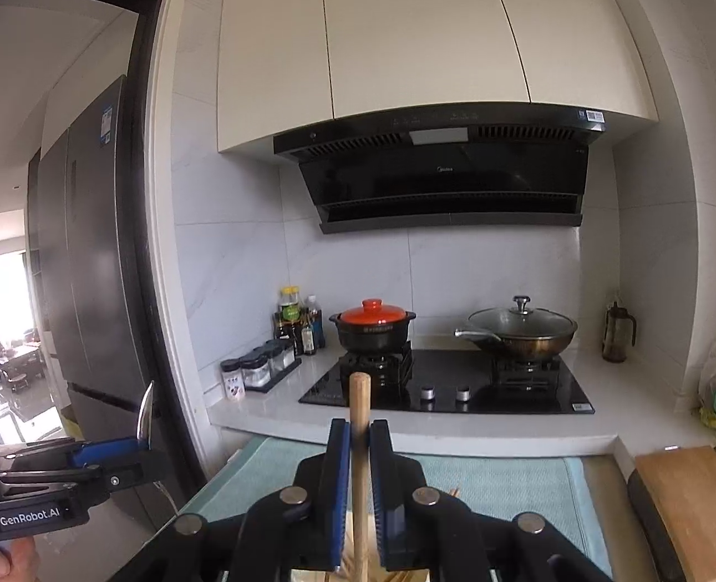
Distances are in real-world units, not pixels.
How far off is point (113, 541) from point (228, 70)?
214.5 centimetres

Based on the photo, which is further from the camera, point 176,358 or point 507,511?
point 176,358

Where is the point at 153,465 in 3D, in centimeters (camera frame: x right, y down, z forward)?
(-11.7, 9.4, 14.8)

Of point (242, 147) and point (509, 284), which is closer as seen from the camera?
point (242, 147)

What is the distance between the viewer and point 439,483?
568mm

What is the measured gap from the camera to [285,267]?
133.9 centimetres

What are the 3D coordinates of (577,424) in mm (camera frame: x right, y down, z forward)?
(489, 277, 596)

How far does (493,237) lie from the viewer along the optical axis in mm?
1108

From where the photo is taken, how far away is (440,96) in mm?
729

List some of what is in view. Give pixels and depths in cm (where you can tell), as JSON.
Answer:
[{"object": "wooden chopstick", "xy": [360, 487], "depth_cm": 11.4}, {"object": "tall fridge", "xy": [80, 298], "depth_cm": 93.0}, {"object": "wooden cutting board", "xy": [701, 515]}]

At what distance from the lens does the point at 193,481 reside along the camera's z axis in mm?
858

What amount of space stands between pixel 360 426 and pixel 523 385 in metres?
0.831

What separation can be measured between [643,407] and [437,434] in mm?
552

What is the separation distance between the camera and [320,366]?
1.118 m

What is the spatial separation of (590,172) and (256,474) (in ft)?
4.499

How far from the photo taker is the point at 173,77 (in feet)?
2.369

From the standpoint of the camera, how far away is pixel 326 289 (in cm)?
132.3

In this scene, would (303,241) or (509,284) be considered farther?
(303,241)
